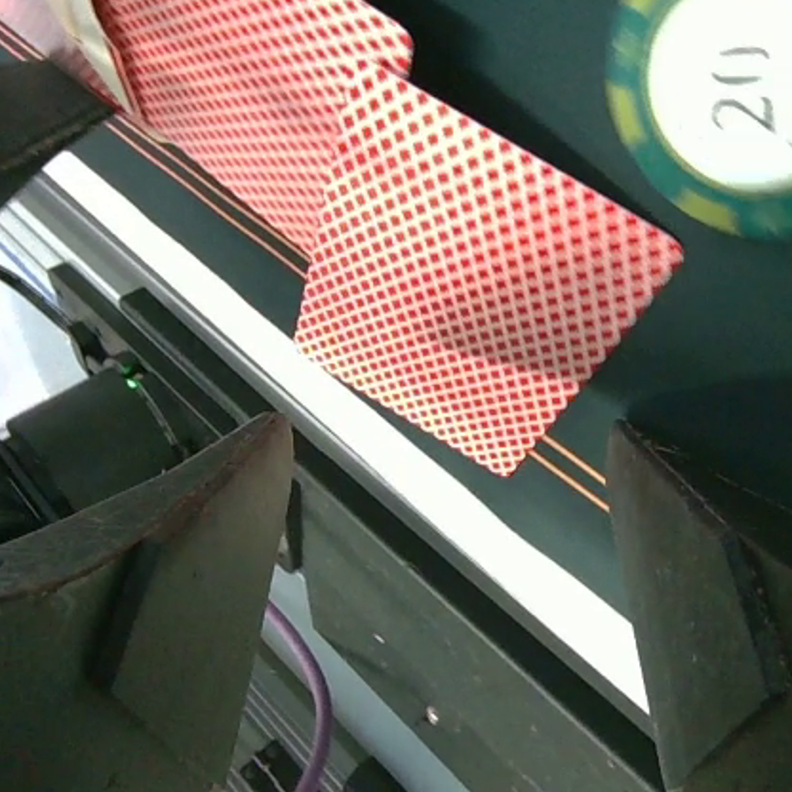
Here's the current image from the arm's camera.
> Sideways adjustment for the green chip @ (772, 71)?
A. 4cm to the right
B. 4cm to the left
A.
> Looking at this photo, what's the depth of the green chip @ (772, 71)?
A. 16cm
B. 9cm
B.
